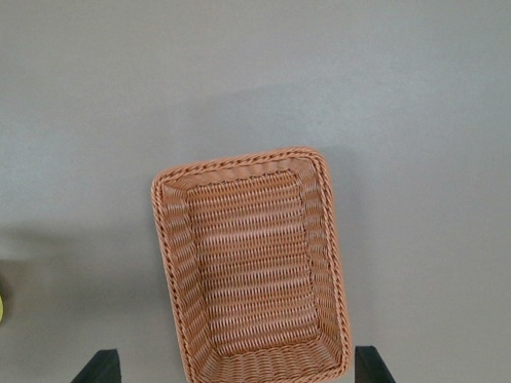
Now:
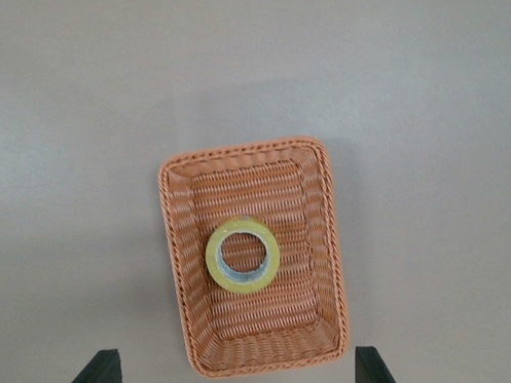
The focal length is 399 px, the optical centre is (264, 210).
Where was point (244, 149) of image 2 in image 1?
[239, 161]
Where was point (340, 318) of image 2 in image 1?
[342, 335]
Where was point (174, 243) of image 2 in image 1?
[169, 260]
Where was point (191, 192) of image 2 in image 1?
[186, 205]
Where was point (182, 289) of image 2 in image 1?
[178, 306]
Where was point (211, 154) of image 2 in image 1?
[205, 167]
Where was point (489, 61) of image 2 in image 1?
[496, 63]
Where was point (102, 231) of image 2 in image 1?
[95, 246]
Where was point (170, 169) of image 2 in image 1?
[163, 183]
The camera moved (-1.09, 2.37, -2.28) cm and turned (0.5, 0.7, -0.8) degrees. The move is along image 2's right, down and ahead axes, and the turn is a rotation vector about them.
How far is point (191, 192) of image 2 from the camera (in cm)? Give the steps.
Same point in image 1: (186, 205)
Lens distortion: small
With the camera's turn undone = (186, 205) rotated by (-0.5, -0.7, 0.8) degrees = (181, 207)
Parallax in y = 207 - 192 = 15 px
Pixels from centre = 207 - 210 = -3 px
Depth = (focal length * move down - pixels from centre * move ahead) / parallax = (399 * 2.37 - (-3) * (-2.28)) / 15 = (945.63 - 6.84) / 15 = 938.79 / 15 = 62.6 cm
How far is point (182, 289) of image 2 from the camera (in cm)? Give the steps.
Same point in image 1: (178, 306)
Lens distortion: small
With the camera's turn undone = (178, 306) rotated by (-0.5, -0.7, 0.8) degrees = (171, 309)
Parallax in y = 309 - 289 = 20 px
Pixels from centre = 309 - 210 = 99 px
Depth = (focal length * move down - pixels from centre * move ahead) / parallax = (399 * 2.37 - 99 * (-2.28)) / 20 = (945.63 - (-225.72)) / 20 = 1171.35 / 20 = 58.6 cm
